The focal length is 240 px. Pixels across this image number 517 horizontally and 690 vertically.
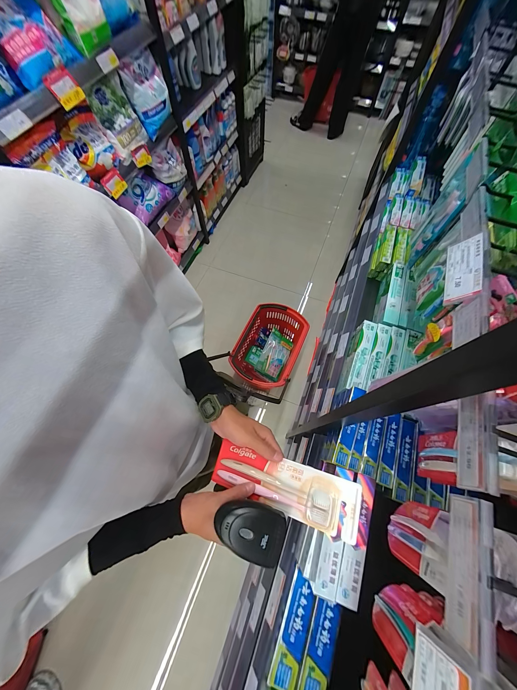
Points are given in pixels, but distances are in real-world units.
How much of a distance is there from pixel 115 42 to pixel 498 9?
4.237 feet

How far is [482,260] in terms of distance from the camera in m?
0.284

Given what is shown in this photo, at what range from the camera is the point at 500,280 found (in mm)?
303

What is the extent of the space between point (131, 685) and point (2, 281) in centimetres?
186.5

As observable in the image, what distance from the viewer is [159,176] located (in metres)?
1.297

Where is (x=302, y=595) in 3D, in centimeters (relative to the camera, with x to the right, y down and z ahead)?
(9.4, 53.0, 50.2)

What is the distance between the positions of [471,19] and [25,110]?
4.282ft

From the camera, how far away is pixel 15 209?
17.0 centimetres

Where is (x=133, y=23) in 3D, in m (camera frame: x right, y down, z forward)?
(-0.487, -1.257, 0.924)

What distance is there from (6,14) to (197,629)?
98.05 inches

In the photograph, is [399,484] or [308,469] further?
[399,484]

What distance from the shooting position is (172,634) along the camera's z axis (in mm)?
1229

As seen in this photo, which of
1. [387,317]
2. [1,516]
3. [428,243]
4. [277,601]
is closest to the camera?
[1,516]

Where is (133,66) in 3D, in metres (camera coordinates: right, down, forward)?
(-0.538, -1.199, 1.018)

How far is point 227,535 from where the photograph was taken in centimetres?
30.5

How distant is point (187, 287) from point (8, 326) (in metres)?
0.275

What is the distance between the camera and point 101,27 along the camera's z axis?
2.579 ft

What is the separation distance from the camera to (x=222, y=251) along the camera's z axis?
1.937 meters

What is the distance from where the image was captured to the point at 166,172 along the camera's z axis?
4.225 ft

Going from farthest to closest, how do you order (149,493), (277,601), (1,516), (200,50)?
(200,50)
(277,601)
(149,493)
(1,516)

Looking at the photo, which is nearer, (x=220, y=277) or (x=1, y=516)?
(x=1, y=516)

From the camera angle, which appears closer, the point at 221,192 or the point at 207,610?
the point at 207,610

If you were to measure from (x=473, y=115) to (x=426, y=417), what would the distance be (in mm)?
865
